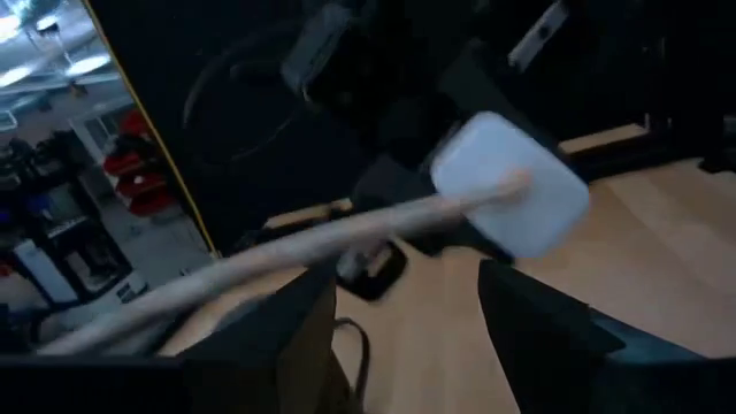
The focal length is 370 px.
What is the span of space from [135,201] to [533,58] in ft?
14.719

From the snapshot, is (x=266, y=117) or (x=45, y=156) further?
(x=45, y=156)

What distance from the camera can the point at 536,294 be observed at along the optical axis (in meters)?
0.080

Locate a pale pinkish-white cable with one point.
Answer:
[288,248]

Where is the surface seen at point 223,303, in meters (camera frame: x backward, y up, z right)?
(-0.569, -0.141, -0.226)

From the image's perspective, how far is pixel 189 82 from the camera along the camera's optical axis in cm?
121.9

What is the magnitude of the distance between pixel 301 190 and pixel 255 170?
0.599 feet

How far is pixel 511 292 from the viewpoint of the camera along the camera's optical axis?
8.4 cm

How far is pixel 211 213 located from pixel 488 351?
1350 mm

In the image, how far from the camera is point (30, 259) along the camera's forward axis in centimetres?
272.5

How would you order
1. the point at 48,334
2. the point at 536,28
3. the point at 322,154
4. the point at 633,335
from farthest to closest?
the point at 48,334
the point at 322,154
the point at 536,28
the point at 633,335

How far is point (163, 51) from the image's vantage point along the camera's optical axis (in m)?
1.202

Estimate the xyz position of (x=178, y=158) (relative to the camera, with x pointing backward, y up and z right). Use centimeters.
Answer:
(-138.0, 19.6, -71.5)

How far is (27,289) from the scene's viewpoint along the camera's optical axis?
2.914 m

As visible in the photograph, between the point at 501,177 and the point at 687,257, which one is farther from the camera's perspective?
the point at 687,257

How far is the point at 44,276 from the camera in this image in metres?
2.781

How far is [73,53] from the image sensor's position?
386.8cm

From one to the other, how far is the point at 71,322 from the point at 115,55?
106.48 inches
